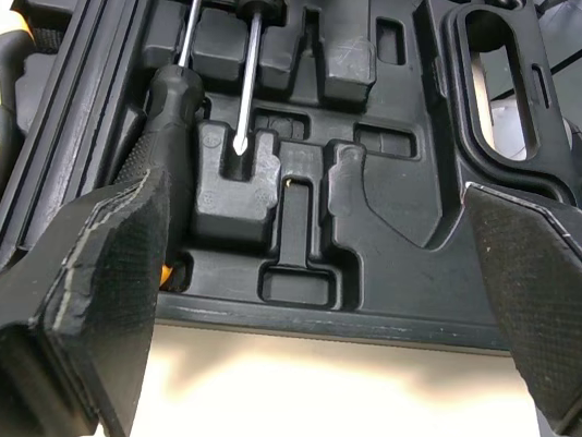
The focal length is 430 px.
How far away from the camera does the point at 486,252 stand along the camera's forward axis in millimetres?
93

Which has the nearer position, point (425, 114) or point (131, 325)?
point (131, 325)

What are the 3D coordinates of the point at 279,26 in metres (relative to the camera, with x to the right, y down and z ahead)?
(-0.005, -0.089, 0.197)

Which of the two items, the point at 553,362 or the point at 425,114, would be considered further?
the point at 425,114

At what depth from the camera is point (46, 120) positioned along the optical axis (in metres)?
0.146

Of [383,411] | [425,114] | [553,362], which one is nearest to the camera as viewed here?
[553,362]

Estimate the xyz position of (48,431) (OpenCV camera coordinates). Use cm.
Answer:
(-3.5, 3.0, 6.1)

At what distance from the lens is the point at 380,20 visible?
0.714ft

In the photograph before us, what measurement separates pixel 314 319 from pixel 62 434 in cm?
7.8

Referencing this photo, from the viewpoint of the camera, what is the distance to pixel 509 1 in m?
0.224

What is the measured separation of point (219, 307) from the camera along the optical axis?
0.421ft

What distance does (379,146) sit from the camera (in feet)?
0.598

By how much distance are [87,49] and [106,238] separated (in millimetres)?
131

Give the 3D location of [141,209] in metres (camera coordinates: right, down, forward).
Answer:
(-0.027, -0.002, 0.076)

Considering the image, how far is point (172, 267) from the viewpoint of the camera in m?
0.142

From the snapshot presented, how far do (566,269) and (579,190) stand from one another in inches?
4.99

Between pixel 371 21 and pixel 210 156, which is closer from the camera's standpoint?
pixel 210 156

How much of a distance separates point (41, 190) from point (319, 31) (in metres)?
0.133

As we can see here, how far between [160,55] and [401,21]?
0.122 meters

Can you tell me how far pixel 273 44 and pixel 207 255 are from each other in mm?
103

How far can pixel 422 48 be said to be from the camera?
0.206 metres

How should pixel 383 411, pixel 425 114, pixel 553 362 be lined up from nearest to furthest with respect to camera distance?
pixel 553 362, pixel 383 411, pixel 425 114

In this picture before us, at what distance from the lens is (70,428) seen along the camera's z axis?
2.50 inches
